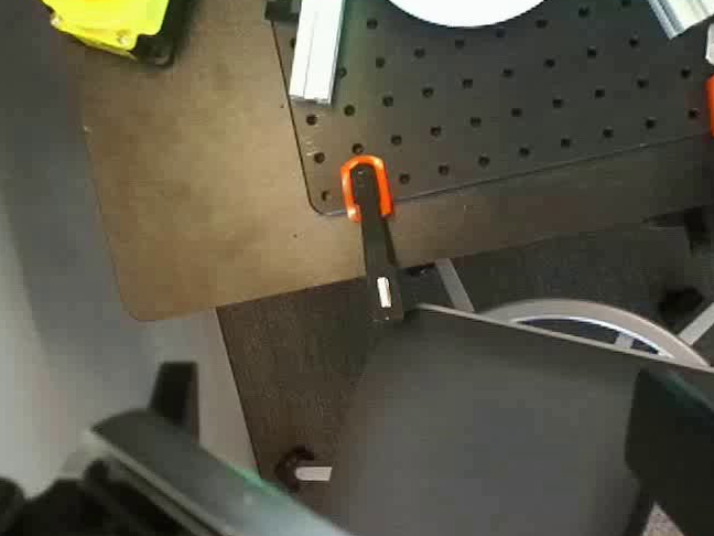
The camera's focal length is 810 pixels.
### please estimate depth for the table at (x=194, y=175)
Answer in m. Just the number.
0.544

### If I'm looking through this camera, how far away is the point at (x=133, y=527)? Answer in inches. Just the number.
3.9

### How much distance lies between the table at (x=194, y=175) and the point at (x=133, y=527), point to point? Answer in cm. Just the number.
46.3

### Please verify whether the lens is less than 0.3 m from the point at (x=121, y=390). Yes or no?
No.

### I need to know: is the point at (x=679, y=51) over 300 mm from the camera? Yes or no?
Yes.

